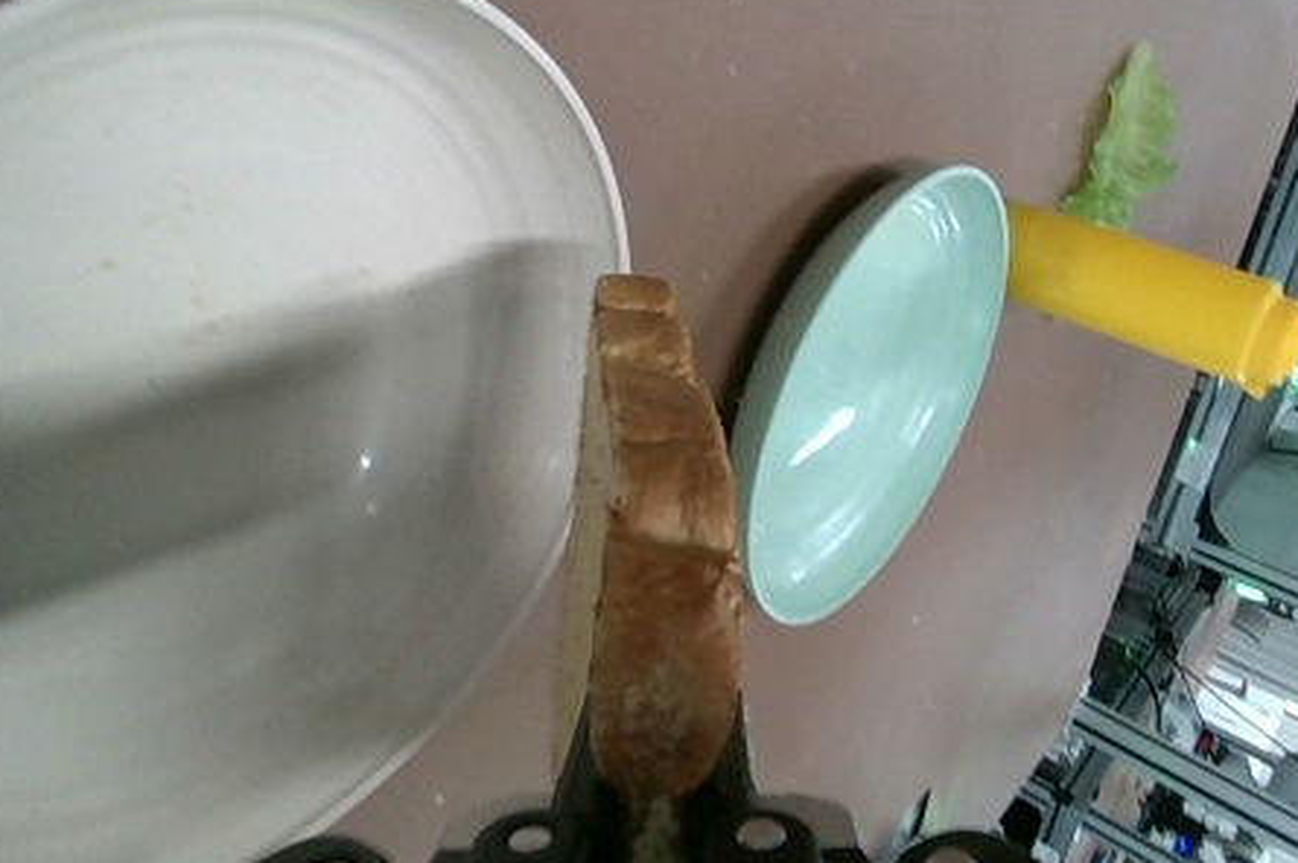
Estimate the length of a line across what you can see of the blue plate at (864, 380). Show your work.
True size ≈ 18.9 cm
Edges: (761, 609), (961, 168)
Apparent size = √((961 − 761)² + (609 − 168)²) = 484 px
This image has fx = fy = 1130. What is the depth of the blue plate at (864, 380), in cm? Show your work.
Distance = focal length × true size ÷ apparent size = 1130 × 18.9 ÷ 484 = 44.1 cm
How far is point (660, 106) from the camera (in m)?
0.312
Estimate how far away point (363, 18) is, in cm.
20.7
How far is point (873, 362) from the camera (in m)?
0.483
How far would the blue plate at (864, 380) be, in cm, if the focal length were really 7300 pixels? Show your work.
Distance = focal length × true size ÷ apparent size = 7300 × 18.9 ÷ 484 = 285.1 cm
